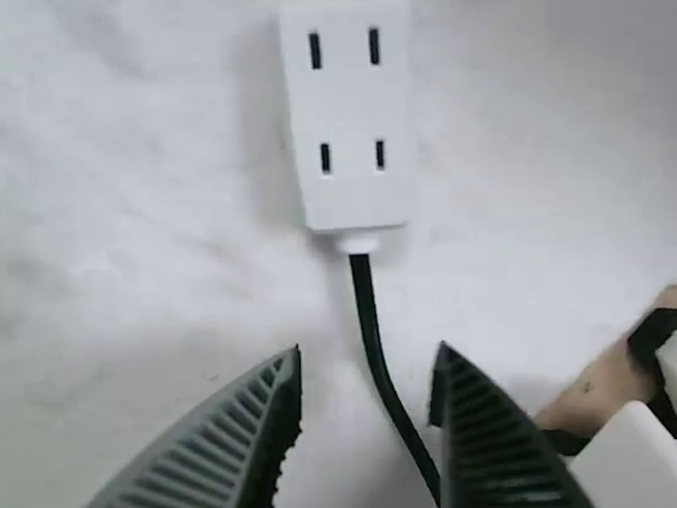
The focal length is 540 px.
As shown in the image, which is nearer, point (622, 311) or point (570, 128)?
point (570, 128)

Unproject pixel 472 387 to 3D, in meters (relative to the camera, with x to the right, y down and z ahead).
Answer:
(0.027, 0.027, 0.111)

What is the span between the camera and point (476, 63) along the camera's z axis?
13.4 centimetres

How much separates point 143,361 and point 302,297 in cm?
5.3

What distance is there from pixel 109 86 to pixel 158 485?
9.5 cm

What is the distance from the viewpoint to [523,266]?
0.156 metres

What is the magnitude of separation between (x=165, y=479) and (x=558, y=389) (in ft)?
0.428

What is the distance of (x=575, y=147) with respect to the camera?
143mm

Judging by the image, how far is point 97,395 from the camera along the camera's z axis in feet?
0.558

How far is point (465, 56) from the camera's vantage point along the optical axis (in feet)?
0.437

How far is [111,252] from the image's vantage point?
0.151 meters

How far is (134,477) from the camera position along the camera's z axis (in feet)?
0.279

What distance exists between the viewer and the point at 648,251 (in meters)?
0.155

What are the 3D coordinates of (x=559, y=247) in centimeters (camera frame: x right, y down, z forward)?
(6.2, -0.2, 15.4)

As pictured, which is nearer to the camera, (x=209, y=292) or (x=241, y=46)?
(x=241, y=46)

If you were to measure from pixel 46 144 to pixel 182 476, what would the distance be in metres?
0.096

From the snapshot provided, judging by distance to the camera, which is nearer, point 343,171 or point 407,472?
point 343,171
